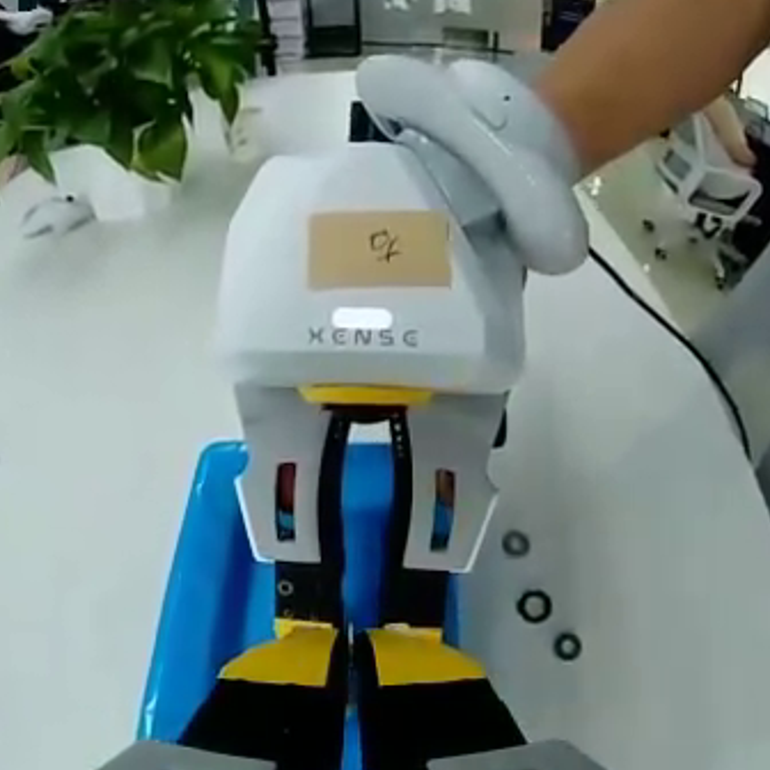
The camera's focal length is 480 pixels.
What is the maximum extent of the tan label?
1in.
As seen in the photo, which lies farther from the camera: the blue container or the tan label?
The blue container, by depth.
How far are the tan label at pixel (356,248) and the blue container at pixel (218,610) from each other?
Looks like 8in.
